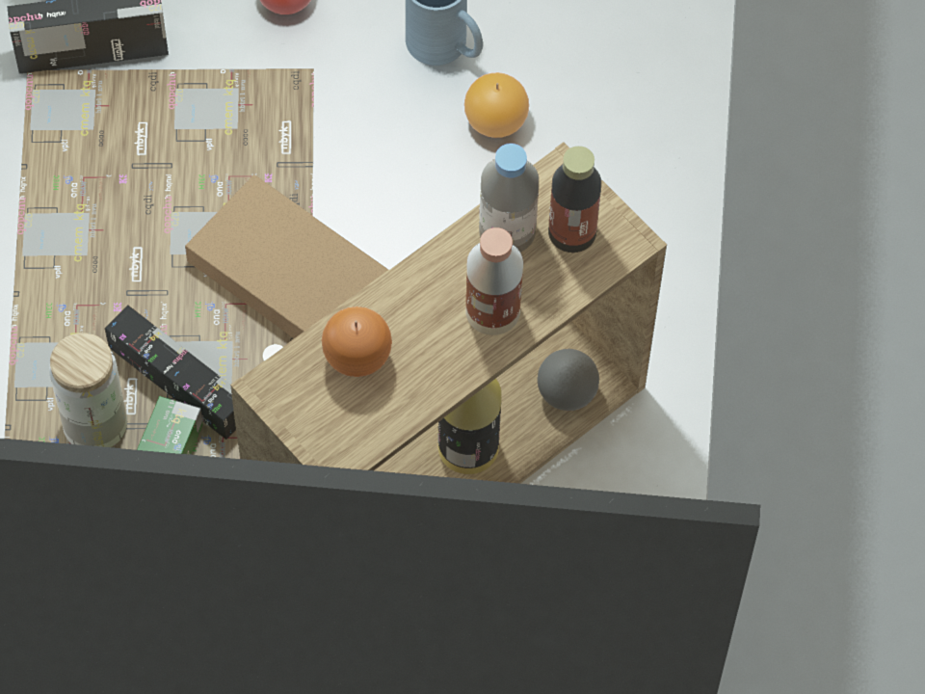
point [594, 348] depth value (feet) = 10.4
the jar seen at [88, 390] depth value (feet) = 9.8
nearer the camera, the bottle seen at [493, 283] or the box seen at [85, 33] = bottle
